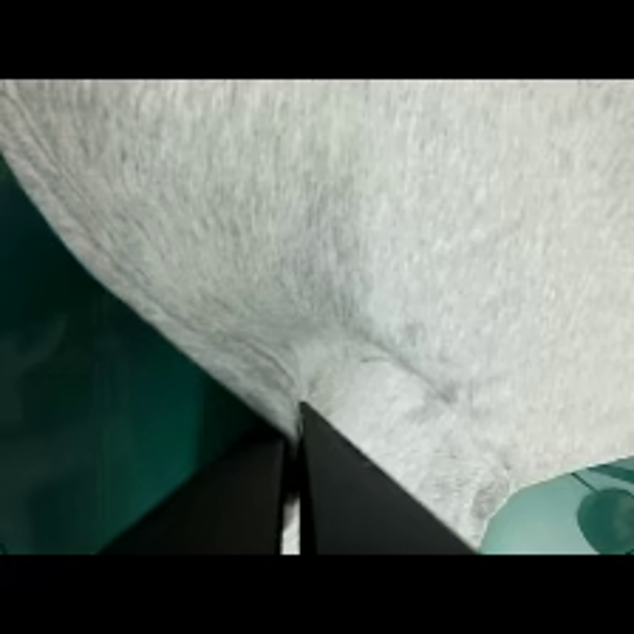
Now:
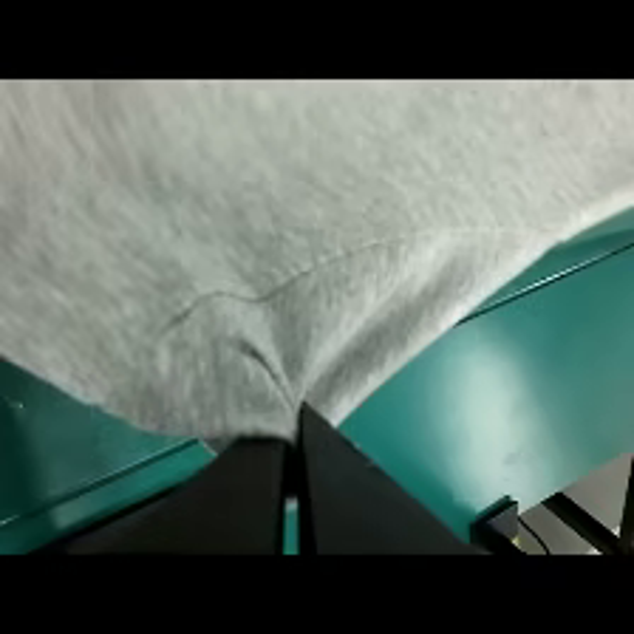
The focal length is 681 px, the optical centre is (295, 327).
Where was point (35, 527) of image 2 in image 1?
out of view
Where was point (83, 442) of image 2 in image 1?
out of view
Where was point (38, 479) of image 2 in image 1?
out of view
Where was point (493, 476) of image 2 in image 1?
out of view
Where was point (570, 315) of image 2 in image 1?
out of view
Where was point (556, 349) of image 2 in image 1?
out of view
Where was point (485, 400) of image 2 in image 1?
out of view
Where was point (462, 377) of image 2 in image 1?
out of view
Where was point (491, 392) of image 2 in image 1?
out of view
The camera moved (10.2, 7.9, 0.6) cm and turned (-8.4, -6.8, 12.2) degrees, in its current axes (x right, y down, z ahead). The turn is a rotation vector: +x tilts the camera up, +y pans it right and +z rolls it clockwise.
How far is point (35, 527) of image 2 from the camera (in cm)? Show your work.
Match in image 1: out of view, so can't triangulate
Depth ≈ 31.2 cm
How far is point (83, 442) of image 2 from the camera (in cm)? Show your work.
Match in image 1: out of view, so can't triangulate
Depth ≈ 30.9 cm
